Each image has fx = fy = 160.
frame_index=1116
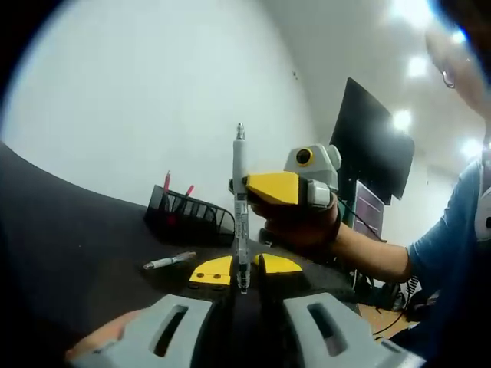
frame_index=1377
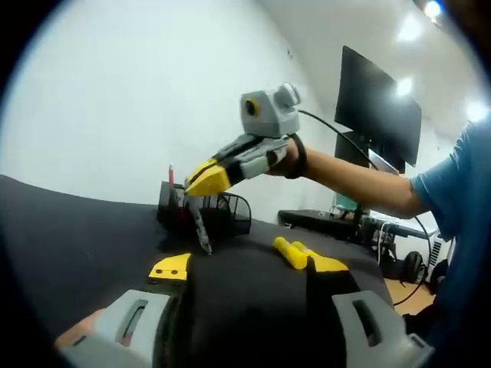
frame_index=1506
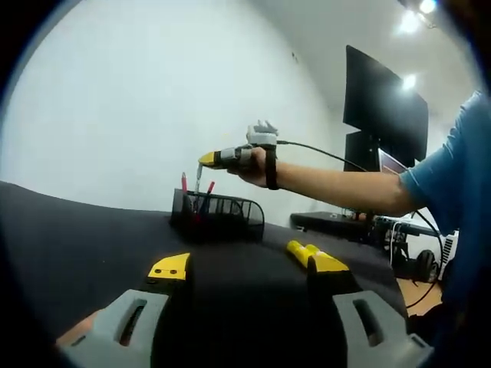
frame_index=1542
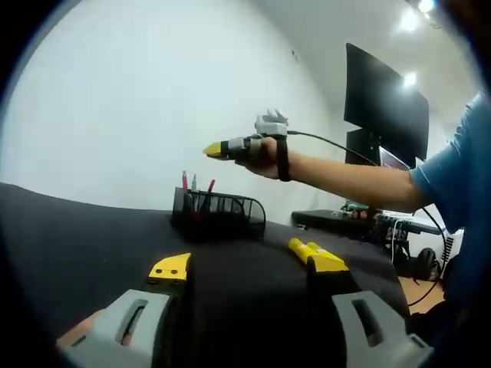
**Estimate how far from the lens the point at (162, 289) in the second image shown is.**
6.1 centimeters

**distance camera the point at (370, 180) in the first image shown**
56.2 centimeters

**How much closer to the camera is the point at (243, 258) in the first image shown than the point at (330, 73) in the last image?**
133.9 centimeters

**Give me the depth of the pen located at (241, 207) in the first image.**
10.9 centimeters

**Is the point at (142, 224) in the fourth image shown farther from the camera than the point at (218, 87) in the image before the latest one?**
No

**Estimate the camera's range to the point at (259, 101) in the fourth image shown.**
86.3 centimeters

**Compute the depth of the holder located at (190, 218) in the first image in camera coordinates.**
38.8 centimeters

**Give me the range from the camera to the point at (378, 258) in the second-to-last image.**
28.8 centimeters

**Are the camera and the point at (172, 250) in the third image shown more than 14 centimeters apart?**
Yes

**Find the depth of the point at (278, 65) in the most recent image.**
99.2 centimeters

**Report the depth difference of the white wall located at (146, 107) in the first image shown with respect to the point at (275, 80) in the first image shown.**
-65.3 centimeters

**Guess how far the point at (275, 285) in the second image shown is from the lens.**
18.9 centimeters

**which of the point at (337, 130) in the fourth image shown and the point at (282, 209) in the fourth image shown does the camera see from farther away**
The point at (337, 130) in the fourth image shown

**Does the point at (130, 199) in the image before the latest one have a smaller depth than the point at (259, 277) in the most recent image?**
No

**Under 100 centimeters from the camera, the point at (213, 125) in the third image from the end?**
Yes

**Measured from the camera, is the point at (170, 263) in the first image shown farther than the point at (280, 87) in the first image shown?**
No

